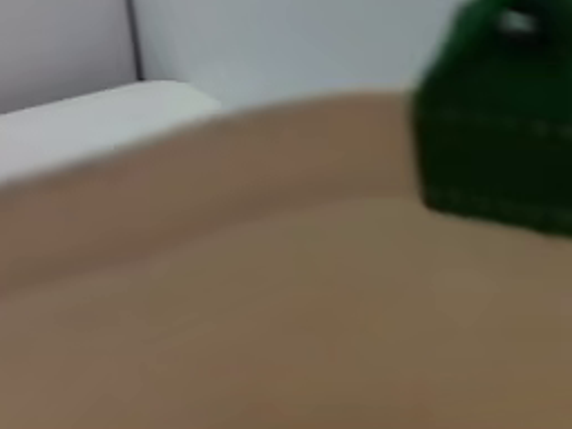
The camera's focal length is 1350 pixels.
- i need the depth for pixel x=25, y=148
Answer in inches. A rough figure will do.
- About 31 in.
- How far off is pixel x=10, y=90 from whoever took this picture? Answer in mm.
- About 881 mm.
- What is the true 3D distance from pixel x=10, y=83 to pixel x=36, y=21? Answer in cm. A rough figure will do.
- About 4 cm.
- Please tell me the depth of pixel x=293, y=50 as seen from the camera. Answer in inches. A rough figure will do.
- About 29 in.
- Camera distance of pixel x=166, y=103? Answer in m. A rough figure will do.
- About 0.85 m.
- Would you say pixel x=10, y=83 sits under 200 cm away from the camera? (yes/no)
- Yes.
